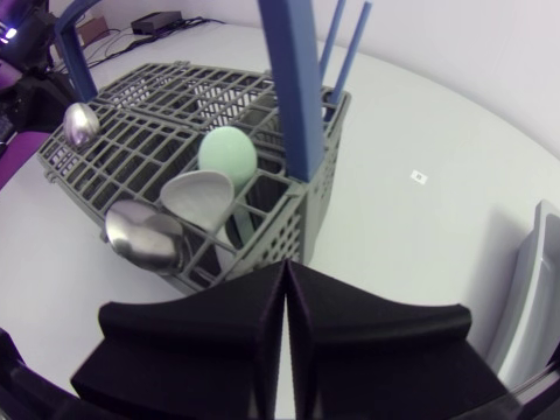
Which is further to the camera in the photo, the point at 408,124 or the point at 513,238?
the point at 408,124

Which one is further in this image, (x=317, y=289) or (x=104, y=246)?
(x=104, y=246)

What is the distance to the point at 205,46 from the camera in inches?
20.98

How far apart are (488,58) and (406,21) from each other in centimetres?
16.6

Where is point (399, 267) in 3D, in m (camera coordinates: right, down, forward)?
(0.103, 0.051, 0.210)

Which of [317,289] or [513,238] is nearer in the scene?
[317,289]

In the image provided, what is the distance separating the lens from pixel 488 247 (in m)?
0.21

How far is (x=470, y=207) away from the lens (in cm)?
23.6

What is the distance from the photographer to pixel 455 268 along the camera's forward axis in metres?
0.20

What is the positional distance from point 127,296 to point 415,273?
0.851 feet

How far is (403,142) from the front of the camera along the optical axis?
0.973ft

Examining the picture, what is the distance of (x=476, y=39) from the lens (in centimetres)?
28.4

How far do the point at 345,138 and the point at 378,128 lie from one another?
0.166 ft

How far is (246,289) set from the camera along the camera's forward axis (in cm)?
7.2

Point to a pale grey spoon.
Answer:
(201, 200)

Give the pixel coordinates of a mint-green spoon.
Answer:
(228, 152)

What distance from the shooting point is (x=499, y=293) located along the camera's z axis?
0.588ft

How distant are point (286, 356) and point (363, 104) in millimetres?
331

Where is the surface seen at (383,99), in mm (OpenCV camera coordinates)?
(155, -165, 353)

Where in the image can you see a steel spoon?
(142, 233)
